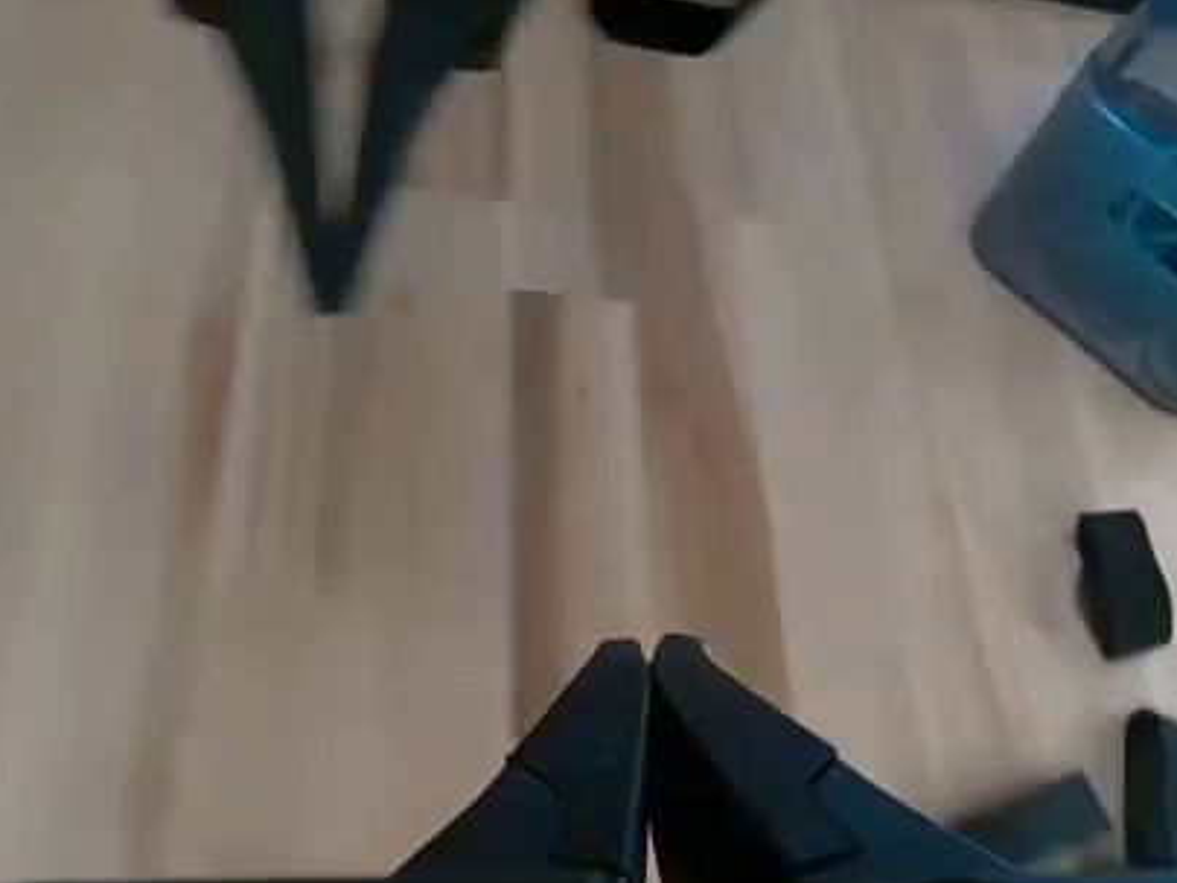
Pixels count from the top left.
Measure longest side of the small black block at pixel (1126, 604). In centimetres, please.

That's around 4.7 cm.

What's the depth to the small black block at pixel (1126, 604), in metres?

Around 0.313 m.

